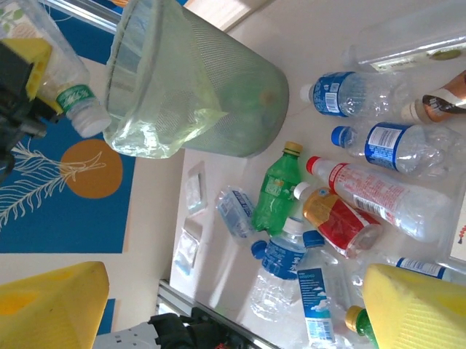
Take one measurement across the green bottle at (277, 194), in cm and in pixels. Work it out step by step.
Actual size ≈ 15.3 cm
Endpoints: (266, 230), (294, 142)
Size in pixels = √((294 − 266)² + (230 − 142)²) = 92 px
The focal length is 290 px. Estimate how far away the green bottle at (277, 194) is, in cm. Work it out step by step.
Depth = focal length × actual size ÷ size in pixels = 290 × 15.3 ÷ 92 = 48.2 cm
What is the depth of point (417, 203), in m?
0.294
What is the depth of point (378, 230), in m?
0.360
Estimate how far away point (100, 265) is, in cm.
8.9
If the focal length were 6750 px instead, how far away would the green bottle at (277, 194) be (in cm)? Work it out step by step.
Depth = focal length × actual size ÷ size in pixels = 6750 × 15.3 ÷ 92 = 1122.6 cm
